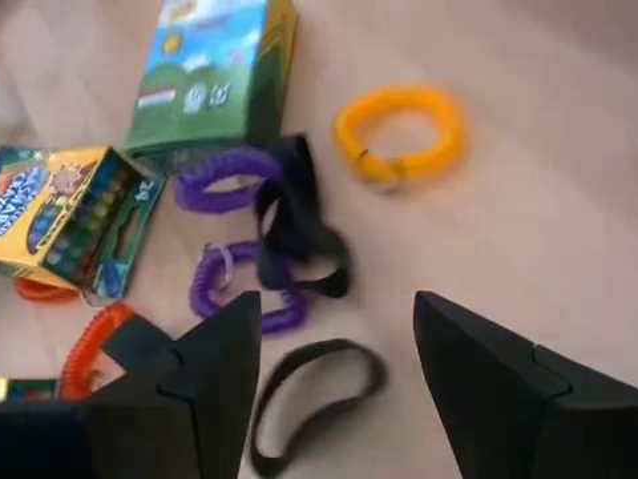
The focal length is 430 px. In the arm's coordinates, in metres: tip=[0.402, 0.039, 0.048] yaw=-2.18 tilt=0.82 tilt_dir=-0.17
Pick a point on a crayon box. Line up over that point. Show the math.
Crayon box: at (45, 221)
Going straight down, the gripper lands at: (398, 340)
Offset right in the image ≈ -0.162 m
Offset up in the image ≈ 0.060 m
Image right, in the arm's axes = (cos(yaw), sin(yaw)) = (cos(-2.18), sin(-2.18)) = (-0.572, -0.820)
Image up, in the arm's axes = (-sin(yaw), cos(yaw)) = (0.820, -0.572)
Move = offset right × image right + offset up × image up = -0.162 × (-0.572, -0.820) + 0.060 × (0.820, -0.572) = (0.142, 0.099) m
New position = tip + move = (0.402, 0.039) + (0.142, 0.099) = (0.544, 0.138) m
Distance to move = √(0.142² + 0.099²) = 0.173 m
Lined up already (within 0.02 m)? 0.173 ≥ 0.02, so no
